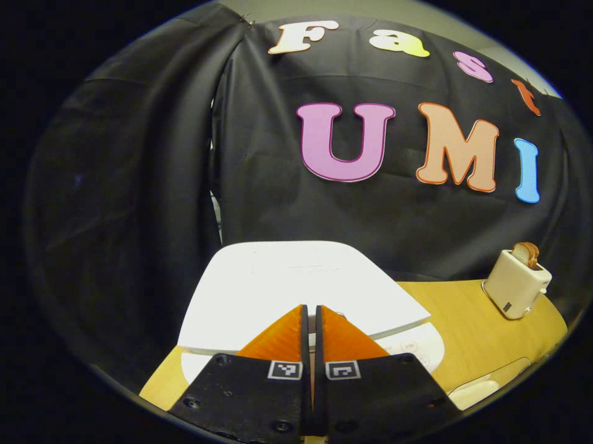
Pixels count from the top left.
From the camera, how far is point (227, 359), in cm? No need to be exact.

Roughly 6 centimeters.

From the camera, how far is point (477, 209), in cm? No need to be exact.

Roughly 48 centimeters.

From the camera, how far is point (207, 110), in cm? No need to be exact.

Roughly 52 centimeters.

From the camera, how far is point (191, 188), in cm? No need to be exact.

Roughly 55 centimeters.

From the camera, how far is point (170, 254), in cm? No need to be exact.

Roughly 52 centimeters.

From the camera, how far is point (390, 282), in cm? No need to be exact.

Roughly 21 centimeters.

